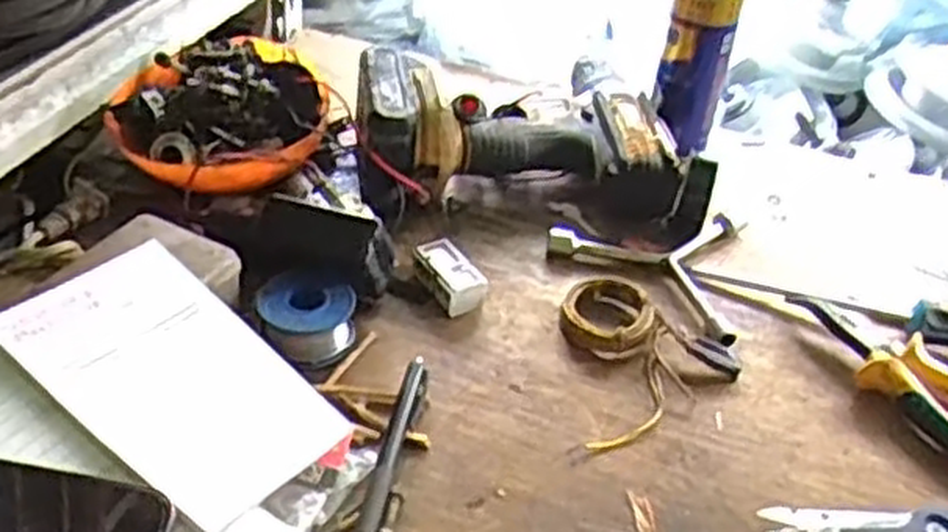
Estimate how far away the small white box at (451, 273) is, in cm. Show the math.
Edge pixels: (422, 243), (475, 309)
Actual size parallel to the image plane: about 5.2 cm
Size in pixels = sqrt((475 - 422)^2 + (309 - 243)^2) = 85 px
Focal length: about 980 px
Depth = focal length * actual size / size in pixels = 980 * 5.2 / 85 = 60.0 cm
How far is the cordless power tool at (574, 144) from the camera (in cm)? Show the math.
Edge pixels: (359, 126), (716, 165)
Actual size parallel to the image plane: about 25.1 cm
Size in pixels = sqrt((716 - 359)^2 + (165 - 126)^2) = 359 px
Depth = focal length * actual size / size in pixels = 980 * 25.1 / 359 = 68.5 cm
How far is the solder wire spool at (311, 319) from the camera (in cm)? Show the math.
Edge pixels: (253, 303), (357, 303)
Actual size parallel to the image plane: about 5.9 cm
Size in pixels = 357 - 253 = 104 px
Depth = focal length * actual size / size in pixels = 980 * 5.9 / 104 = 55.6 cm
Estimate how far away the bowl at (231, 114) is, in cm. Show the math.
Edge pixels: (104, 112), (329, 111)
Actual size parallel to the image plane: about 15.0 cm
Size in pixels = sqrt((329 - 104)^2 + (112 - 111)^2) = 225 px
Depth = focal length * actual size / size in pixels = 980 * 15.0 / 225 = 65.3 cm
